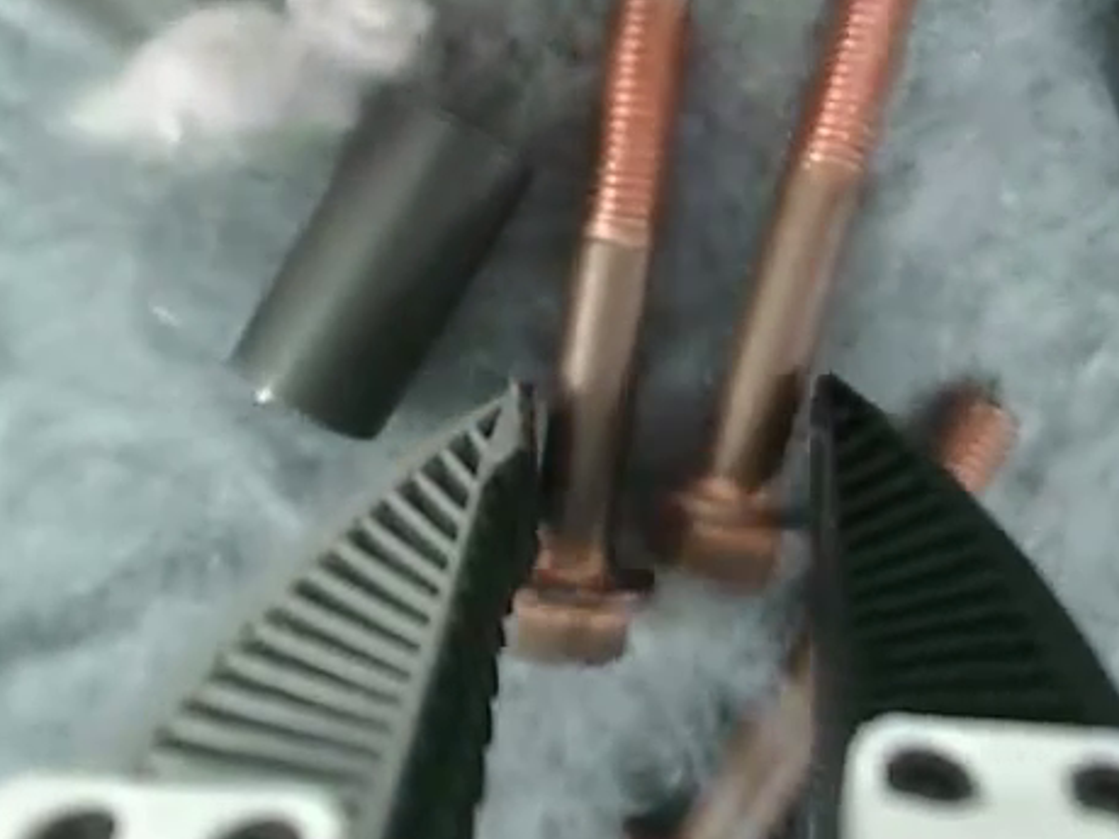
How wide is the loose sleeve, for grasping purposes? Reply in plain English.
From the image, the width of the loose sleeve is estimated at 0.7 inches.

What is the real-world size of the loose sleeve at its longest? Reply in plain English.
The span of the loose sleeve along its longest direction is 1.3 inches.

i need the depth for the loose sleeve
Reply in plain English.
The loose sleeve appears at a camera distance of 4.4 inches.

